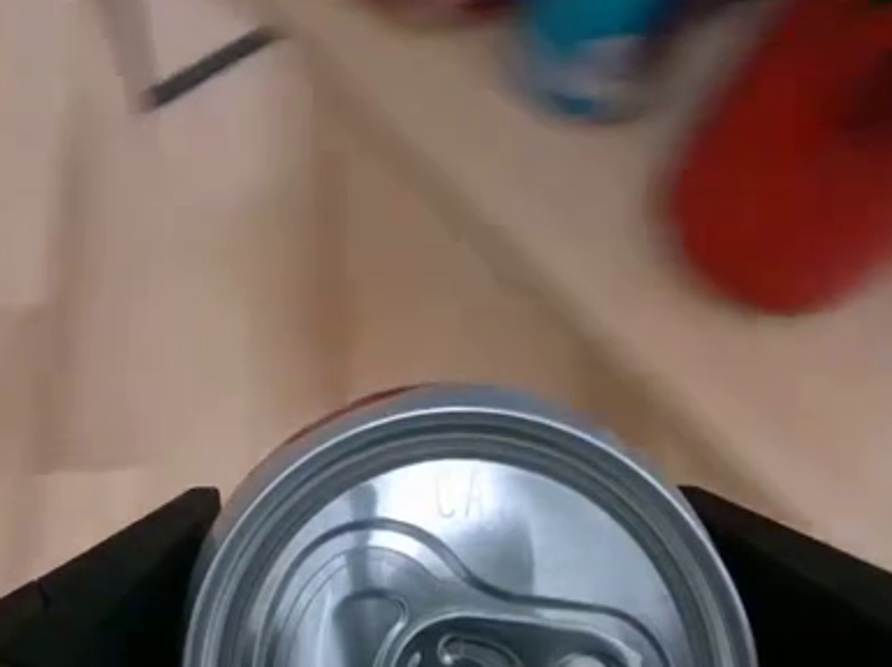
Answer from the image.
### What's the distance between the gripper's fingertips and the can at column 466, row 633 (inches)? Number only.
1.3

